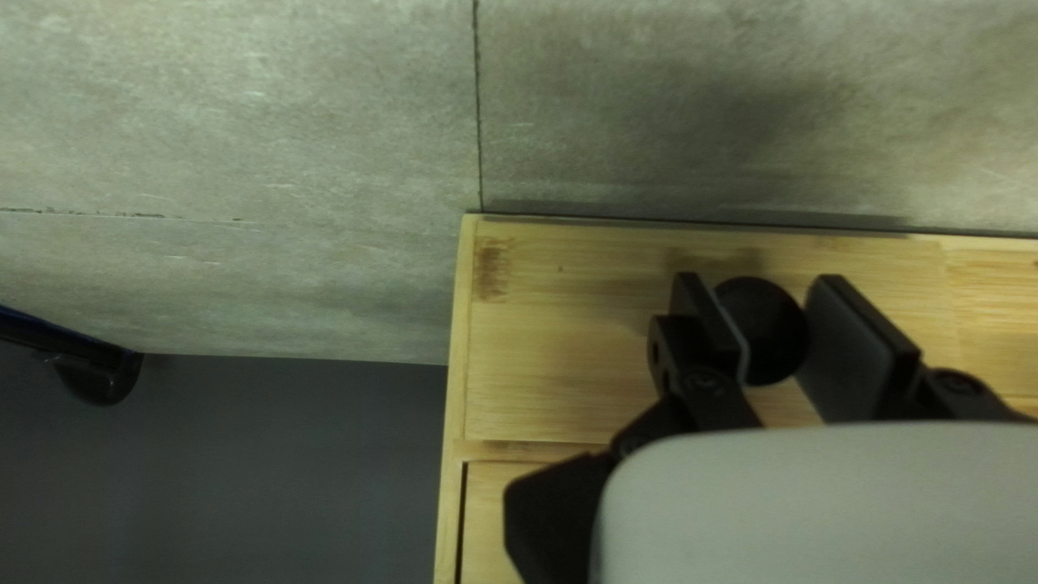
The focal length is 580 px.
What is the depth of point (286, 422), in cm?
53.1
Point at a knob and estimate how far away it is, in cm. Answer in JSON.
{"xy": [765, 329], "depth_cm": 15.5}
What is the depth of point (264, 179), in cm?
19.2
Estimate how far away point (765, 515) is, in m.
0.069
